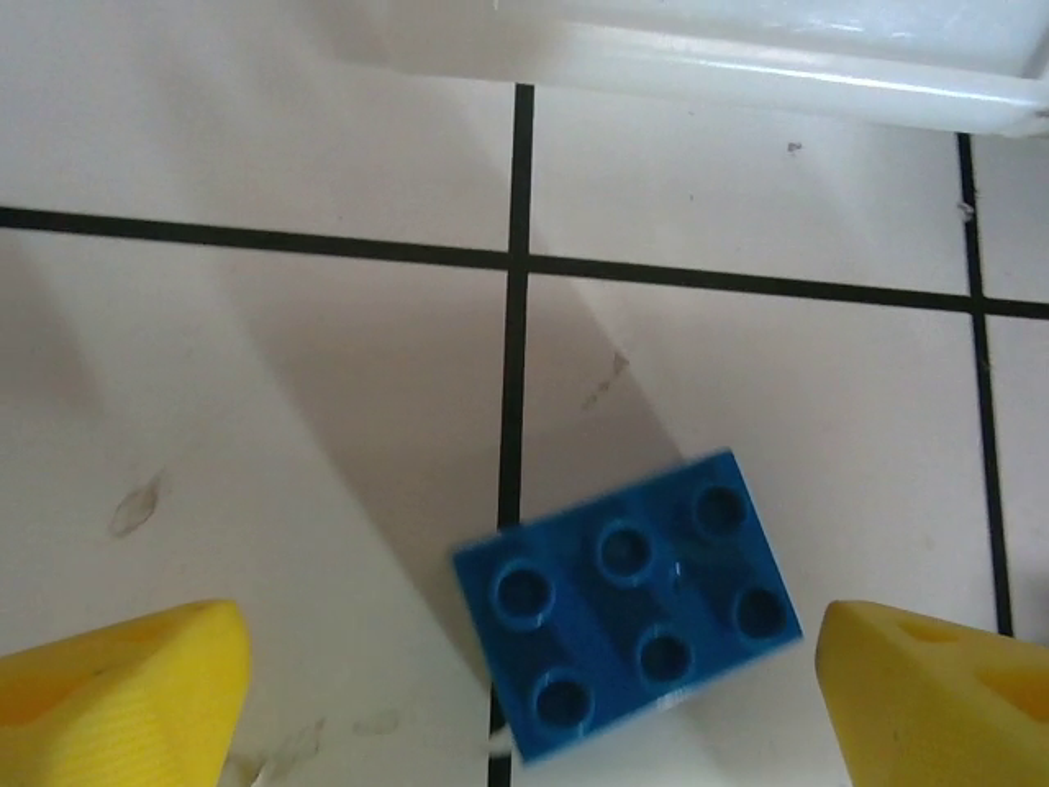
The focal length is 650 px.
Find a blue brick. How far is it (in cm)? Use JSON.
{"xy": [628, 599], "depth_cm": 9.5}
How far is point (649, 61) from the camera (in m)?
0.10
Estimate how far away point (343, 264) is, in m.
0.12
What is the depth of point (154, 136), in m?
0.12
